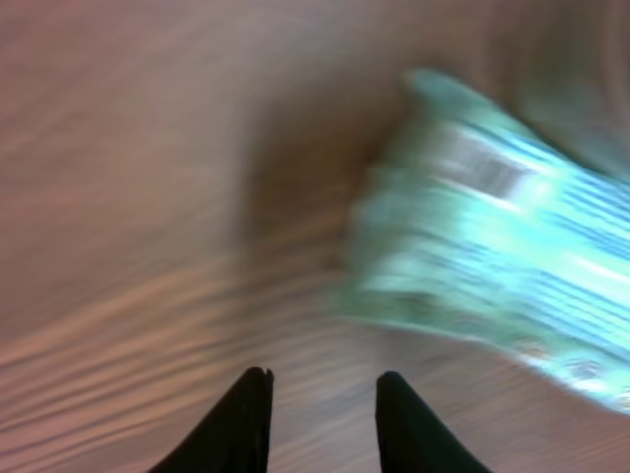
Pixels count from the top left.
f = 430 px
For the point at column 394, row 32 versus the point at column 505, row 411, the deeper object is the point at column 505, row 411.
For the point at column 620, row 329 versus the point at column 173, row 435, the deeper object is the point at column 173, row 435.
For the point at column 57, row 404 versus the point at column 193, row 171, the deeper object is the point at column 57, row 404.
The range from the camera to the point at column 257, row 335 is 16.3 cm.
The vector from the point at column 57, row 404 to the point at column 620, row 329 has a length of 21.9 cm.
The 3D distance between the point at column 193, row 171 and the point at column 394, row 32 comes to 7.9 cm.
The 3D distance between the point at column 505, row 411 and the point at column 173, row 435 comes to 13.7 cm.
